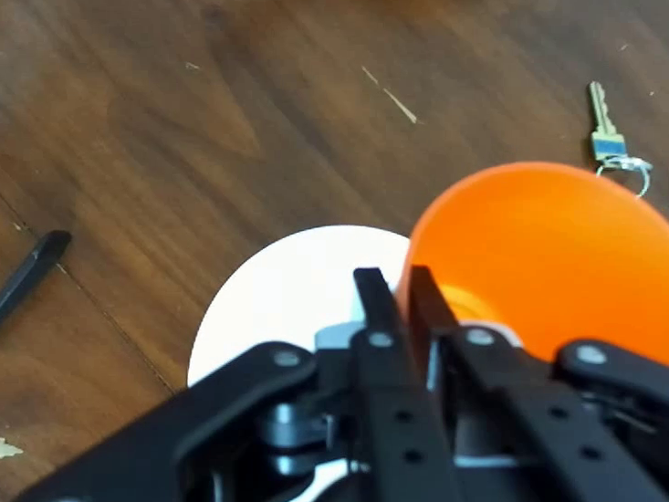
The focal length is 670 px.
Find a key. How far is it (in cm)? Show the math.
Pixel: (606, 138)
Opposite edges: (596, 81), (610, 157)
Span in pixels = √((610 - 596)² + (157 - 81)²) = 77 px
True span ≈ 4.4 cm
Distance = focal length · true span / span in pixels = 670 · 4.4 / 77 = 38.3 cm
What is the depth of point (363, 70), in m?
0.348
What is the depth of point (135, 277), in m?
0.306
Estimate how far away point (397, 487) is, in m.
0.081
